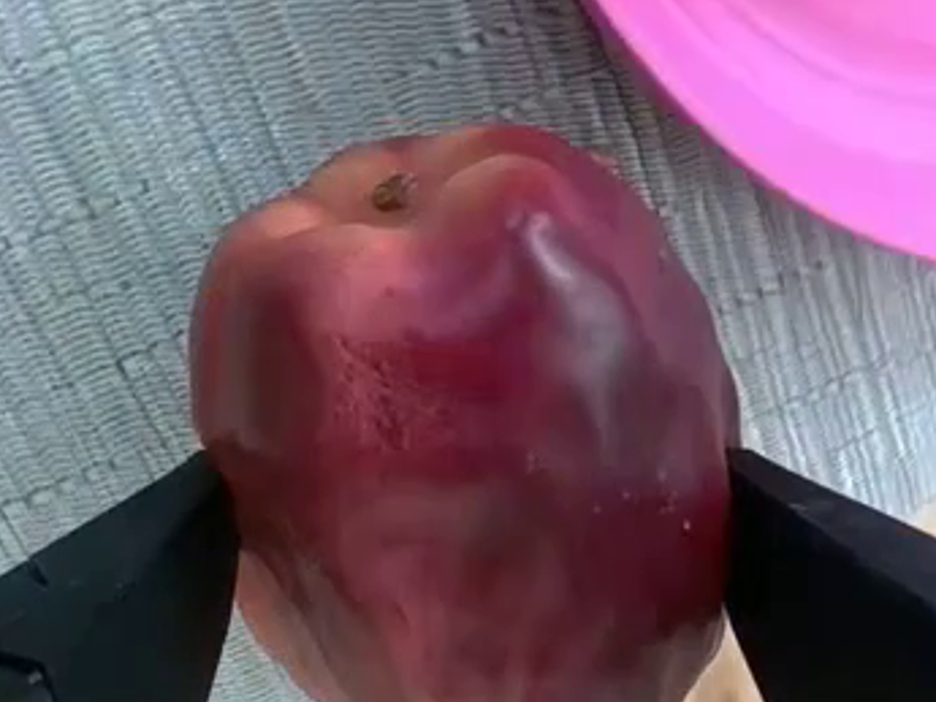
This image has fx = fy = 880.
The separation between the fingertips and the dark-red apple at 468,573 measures 2.6 cm.
